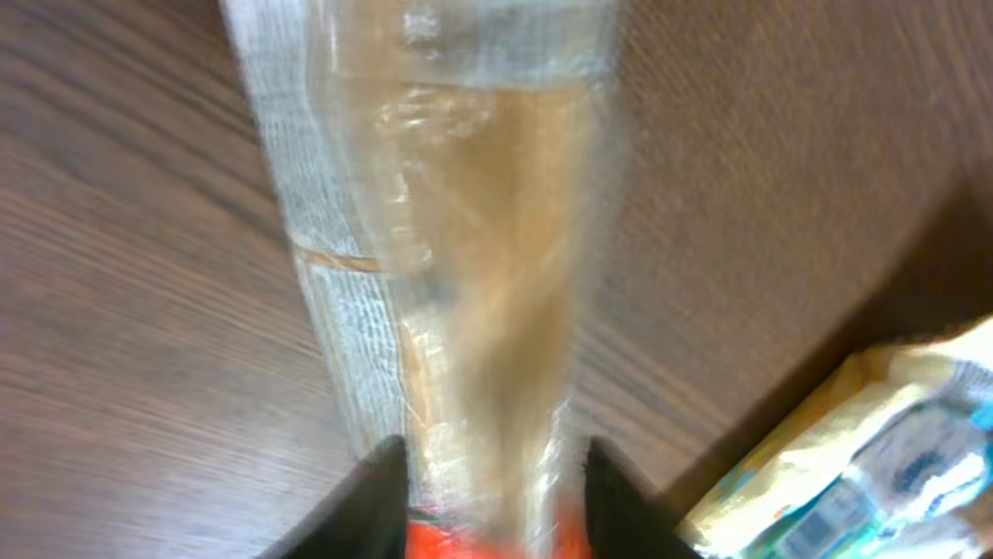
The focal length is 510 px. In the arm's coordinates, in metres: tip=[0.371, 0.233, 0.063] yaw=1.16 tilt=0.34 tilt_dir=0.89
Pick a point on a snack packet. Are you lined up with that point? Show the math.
Snack packet: at (450, 233)
Going straight down, the gripper lands at: (423, 294)
Gap right in the picture ~ 0.010 m
Gap up in the picture ~ 0.017 m
Picture right, in the arm's axes = (cos(yaw), sin(yaw)) = (cos(1.16), sin(1.16)) = (0.399, 0.917)
Picture up, in the arm's axes = (-sin(yaw), cos(yaw)) = (-0.917, 0.399)
Move = gap right * picture right + gap up * picture up = 0.010 * (0.399, 0.917) + 0.017 * (-0.917, 0.399) = (-0.012, 0.016) m
New position = tip + move = (0.371, 0.233) + (-0.012, 0.016) = (0.359, 0.249) m
Length of the move = sqrt((-0.012)**2 + 0.016**2) = 0.02000 m
Lined up (within 0.02 m)? 0.02000 >= 0.02, so no
